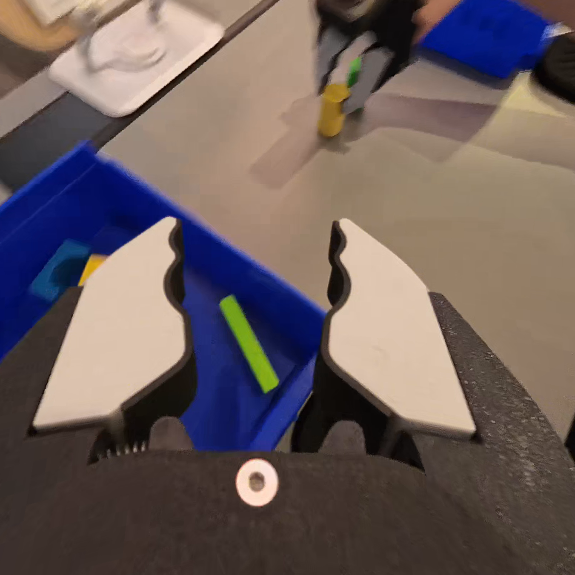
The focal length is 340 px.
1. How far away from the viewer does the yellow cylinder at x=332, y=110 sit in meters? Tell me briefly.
The yellow cylinder at x=332, y=110 sits about 0.386 m away.
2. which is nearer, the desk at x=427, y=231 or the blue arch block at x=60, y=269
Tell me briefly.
The blue arch block.
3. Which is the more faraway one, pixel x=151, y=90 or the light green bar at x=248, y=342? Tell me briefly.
It would be pixel x=151, y=90.
